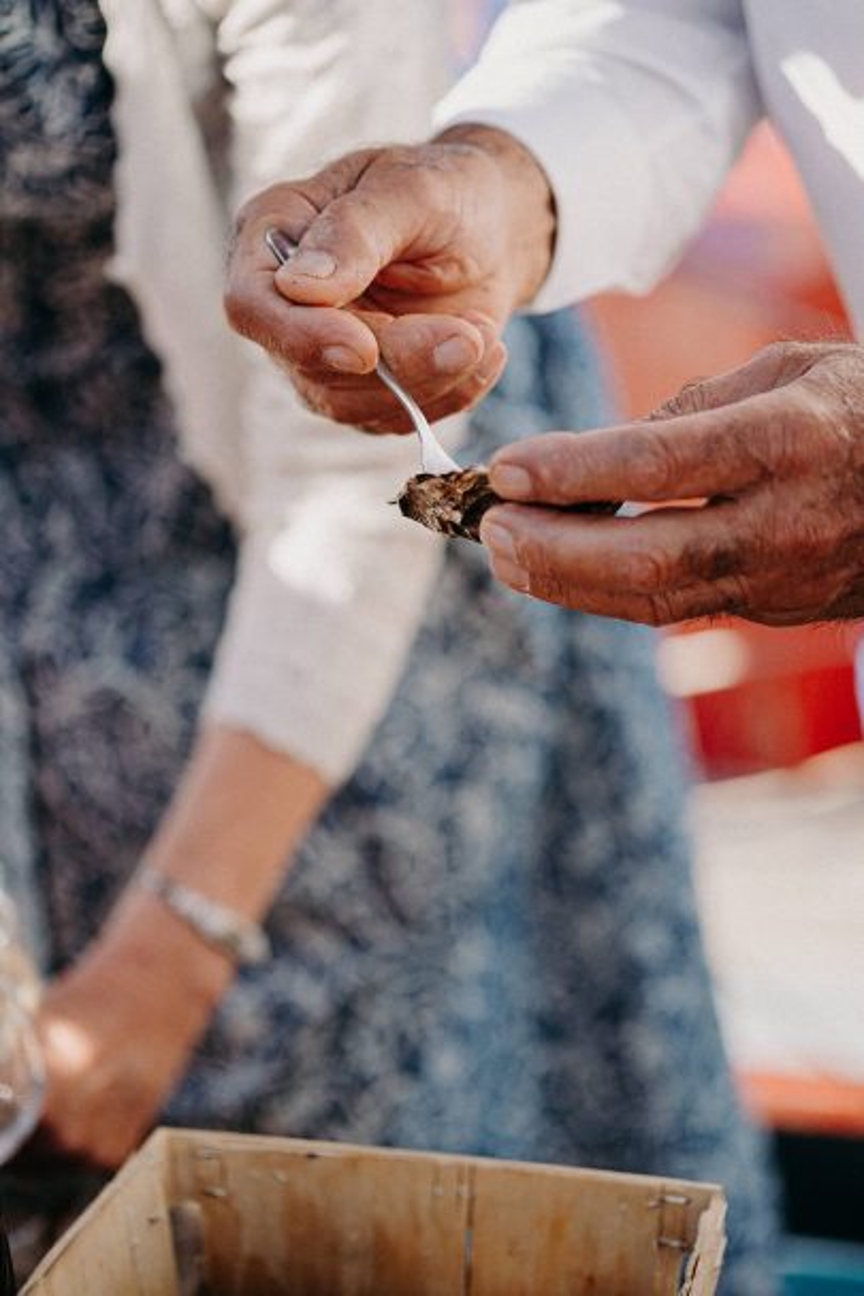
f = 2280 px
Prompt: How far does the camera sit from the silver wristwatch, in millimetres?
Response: 868 mm.

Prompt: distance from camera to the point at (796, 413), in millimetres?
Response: 509 mm.

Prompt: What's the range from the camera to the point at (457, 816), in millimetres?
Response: 968 mm.

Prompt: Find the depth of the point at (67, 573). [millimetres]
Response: 972 mm.

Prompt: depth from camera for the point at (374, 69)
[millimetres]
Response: 803 mm.

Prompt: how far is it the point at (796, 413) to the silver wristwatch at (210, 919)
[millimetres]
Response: 424 mm.

